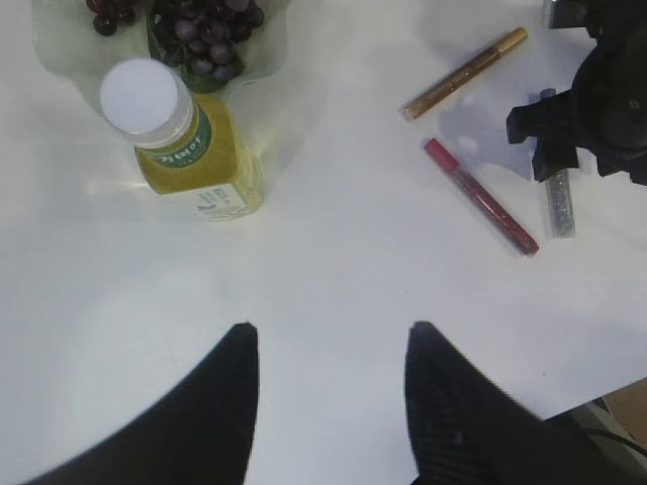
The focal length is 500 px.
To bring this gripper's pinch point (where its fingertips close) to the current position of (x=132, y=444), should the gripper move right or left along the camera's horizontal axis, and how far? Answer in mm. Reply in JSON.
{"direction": "left", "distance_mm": 29}

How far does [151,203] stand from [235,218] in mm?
75

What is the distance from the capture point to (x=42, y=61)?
0.399 m

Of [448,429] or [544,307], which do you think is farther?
[544,307]

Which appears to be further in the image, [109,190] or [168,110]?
[109,190]

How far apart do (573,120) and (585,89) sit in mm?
24

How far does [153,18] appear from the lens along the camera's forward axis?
0.429 meters

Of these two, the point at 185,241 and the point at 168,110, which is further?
the point at 185,241

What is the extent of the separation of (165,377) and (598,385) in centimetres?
36.0

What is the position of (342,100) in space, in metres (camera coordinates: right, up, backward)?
(0.016, 0.113, -0.448)

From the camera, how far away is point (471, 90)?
44.7 centimetres

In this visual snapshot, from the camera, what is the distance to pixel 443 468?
0.297ft

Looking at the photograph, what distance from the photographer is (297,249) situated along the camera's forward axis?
1.417 ft

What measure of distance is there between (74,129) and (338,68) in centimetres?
24.3

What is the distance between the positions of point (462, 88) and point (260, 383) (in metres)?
0.312

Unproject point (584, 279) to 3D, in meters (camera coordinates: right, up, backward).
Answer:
(0.221, -0.045, -0.425)

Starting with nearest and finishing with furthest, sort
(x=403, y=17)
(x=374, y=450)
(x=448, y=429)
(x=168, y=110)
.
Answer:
(x=448, y=429) < (x=168, y=110) < (x=374, y=450) < (x=403, y=17)

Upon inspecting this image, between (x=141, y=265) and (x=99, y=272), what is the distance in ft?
0.117

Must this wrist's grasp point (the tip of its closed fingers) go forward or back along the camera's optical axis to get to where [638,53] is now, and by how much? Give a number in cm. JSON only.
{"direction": "forward", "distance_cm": 14.3}

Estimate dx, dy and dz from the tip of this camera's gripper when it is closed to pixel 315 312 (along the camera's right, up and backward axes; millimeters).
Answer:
(-9, -42, -304)

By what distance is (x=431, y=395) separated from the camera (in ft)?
0.317

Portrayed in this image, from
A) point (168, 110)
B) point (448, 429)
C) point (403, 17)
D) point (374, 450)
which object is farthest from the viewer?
point (403, 17)

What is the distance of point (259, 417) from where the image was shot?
16.33 inches

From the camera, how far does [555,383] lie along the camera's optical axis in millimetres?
415

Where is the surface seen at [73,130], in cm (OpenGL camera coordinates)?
(-22.4, 8.5, -44.8)

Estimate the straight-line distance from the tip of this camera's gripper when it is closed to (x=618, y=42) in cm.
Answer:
25.6

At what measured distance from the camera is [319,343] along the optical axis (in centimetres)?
42.1
